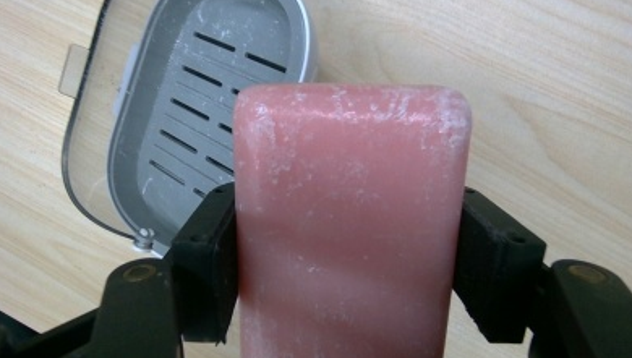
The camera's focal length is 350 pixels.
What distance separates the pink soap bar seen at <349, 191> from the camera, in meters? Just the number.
0.073

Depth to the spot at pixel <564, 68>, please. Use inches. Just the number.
6.6

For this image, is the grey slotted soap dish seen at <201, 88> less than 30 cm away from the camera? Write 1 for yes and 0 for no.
1

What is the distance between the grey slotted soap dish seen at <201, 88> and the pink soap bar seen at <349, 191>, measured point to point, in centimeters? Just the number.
11.4

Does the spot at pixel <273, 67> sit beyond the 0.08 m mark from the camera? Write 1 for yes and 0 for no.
1

